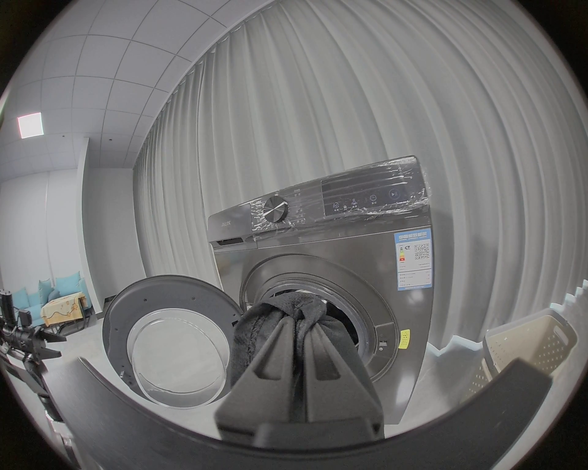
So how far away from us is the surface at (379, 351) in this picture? 290 millimetres.
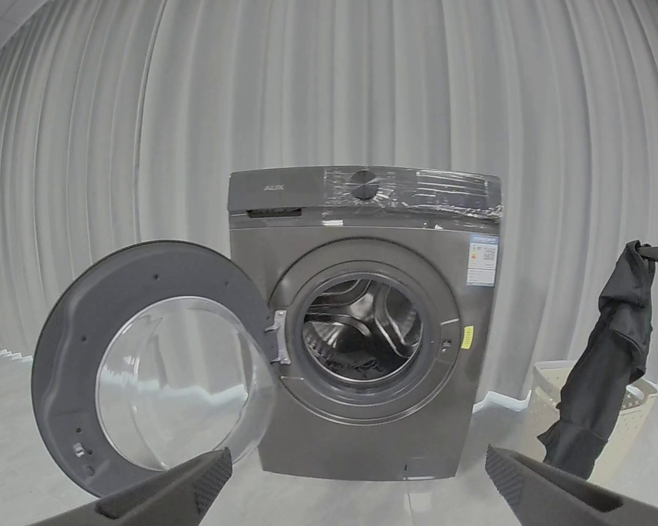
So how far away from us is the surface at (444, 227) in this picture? 536 millimetres.
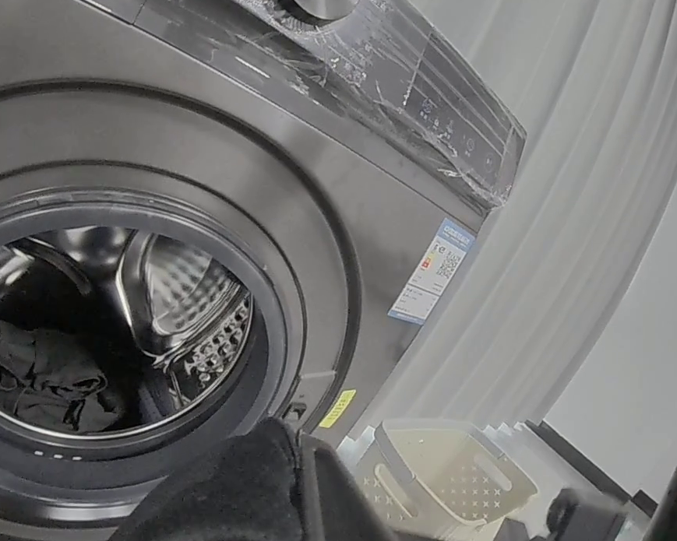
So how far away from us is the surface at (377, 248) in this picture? 356 millimetres.
